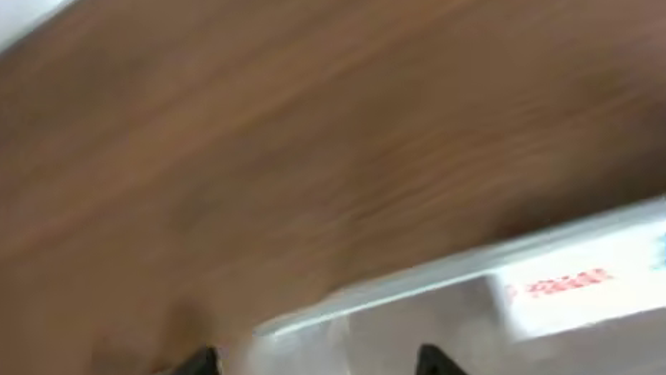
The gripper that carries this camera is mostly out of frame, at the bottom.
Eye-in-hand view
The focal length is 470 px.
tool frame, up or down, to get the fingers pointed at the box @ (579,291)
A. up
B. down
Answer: B
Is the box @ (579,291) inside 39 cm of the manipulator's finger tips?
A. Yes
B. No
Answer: A
